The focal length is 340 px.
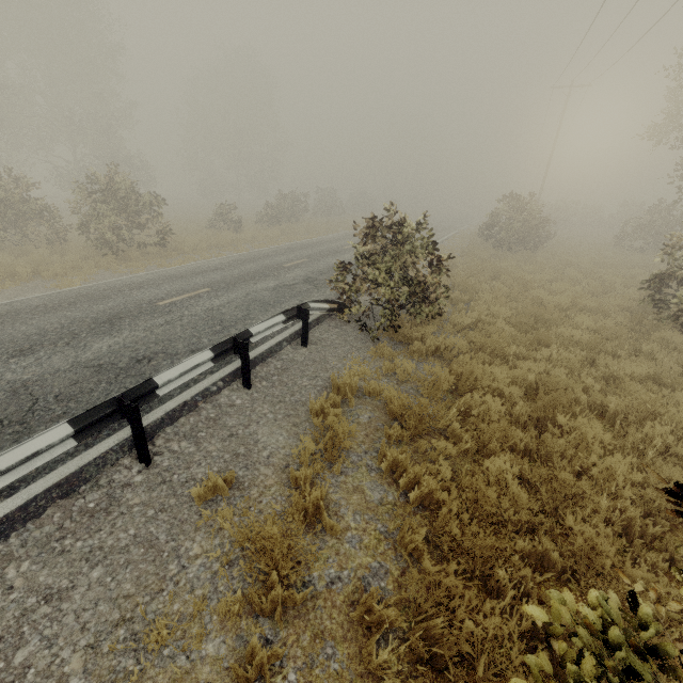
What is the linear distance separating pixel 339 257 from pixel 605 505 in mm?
13729

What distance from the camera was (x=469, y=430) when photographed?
5.25 metres

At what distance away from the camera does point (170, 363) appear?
603 centimetres

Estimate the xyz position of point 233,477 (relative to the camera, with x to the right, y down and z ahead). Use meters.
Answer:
(-1.21, 1.52, 3.82)

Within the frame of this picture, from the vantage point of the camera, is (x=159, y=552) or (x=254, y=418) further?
(x=254, y=418)

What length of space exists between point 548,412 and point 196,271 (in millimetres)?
11513

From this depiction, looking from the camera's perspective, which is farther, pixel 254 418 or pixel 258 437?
pixel 254 418

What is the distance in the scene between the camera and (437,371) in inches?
224

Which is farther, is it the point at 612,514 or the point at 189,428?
the point at 189,428

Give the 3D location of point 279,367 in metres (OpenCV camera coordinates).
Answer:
(-1.19, 0.50, 6.50)

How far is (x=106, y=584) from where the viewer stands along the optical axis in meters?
2.90

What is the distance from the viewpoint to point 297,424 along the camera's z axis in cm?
498

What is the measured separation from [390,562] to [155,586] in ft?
6.80

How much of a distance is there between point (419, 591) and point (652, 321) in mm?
9881

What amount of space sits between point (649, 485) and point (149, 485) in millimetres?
5887

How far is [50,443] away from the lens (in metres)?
3.28

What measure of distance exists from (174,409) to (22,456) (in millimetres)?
1917

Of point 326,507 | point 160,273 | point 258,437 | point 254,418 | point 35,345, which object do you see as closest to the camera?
point 326,507

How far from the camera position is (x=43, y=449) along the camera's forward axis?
3.23m

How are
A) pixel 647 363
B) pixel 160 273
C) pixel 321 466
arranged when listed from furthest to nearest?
1. pixel 160 273
2. pixel 647 363
3. pixel 321 466

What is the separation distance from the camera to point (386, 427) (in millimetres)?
4734
